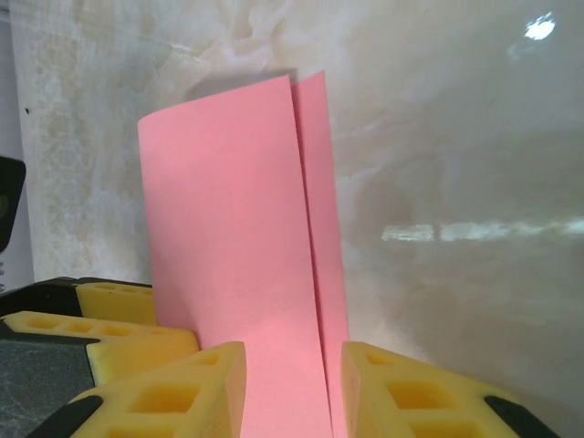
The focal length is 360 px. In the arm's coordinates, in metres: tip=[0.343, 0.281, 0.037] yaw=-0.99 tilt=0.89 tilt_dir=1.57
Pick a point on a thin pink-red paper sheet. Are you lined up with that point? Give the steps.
Thin pink-red paper sheet: at (240, 271)
Going straight down, the gripper lands at: (357, 334)
Gap right in the image ≈ -0.039 m
Gap up in the image ≈ 0.017 m
Image right, in the arm's axes = (cos(yaw), sin(yaw)) = (cos(-0.99), sin(-0.99)) = (0.549, -0.836)
Image up, in the arm's axes = (-sin(yaw), cos(yaw)) = (0.836, 0.549)
Move = gap right × image right + gap up × image up = -0.039 × (0.549, -0.836) + 0.017 × (0.836, 0.549) = (-0.007, 0.042) m
Goal = tip + move = (0.343, 0.281) + (-0.007, 0.042) = (0.336, 0.323) m
Distance to move = √((-0.007)² + 0.042²) = 0.043 m
Lined up (within 0.02 m)? 0.043 ≥ 0.02, so no
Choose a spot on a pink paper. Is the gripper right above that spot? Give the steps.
Pink paper: at (308, 95)
Going straight down, the gripper lands at: (357, 334)
Gap right in the image ≈ -0.017 m
Gap up in the image ≈ 0.078 m
Image right, in the arm's axes = (cos(yaw), sin(yaw)) = (cos(-0.99), sin(-0.99)) = (0.549, -0.836)
Image up, in the arm's axes = (-sin(yaw), cos(yaw)) = (0.836, 0.549)
Move = gap right × image right + gap up × image up = -0.017 × (0.549, -0.836) + 0.078 × (0.836, 0.549) = (0.056, 0.057) m
Goal = tip + move = (0.343, 0.281) + (0.056, 0.057) = (0.399, 0.338) m
Distance to move = √(0.056² + 0.057²) = 0.080 m
Lined up (within 0.02 m)? 0.080 ≥ 0.02, so no
